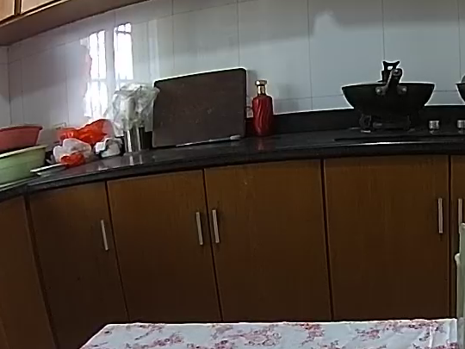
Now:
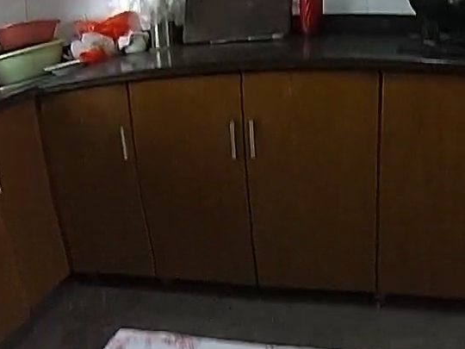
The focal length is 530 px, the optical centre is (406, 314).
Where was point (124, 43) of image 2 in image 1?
[100, 148]
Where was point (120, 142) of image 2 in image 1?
[102, 234]
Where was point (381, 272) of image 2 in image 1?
hidden
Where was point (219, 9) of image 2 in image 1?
[182, 116]
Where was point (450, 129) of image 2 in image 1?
[386, 203]
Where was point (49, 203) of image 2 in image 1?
[39, 292]
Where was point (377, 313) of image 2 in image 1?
out of view
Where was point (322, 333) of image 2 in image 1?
out of view
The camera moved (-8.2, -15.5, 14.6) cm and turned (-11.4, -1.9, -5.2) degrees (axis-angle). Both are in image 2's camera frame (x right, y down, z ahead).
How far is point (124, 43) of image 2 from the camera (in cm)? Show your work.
Match in image 1: (100, 148)
Lens distortion: too large to triangulate
Depth by eye ≈ 161.8 cm
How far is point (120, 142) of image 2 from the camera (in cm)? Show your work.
Match in image 1: (102, 234)
Lens distortion: too large to triangulate
Depth by eye ≈ 138.1 cm
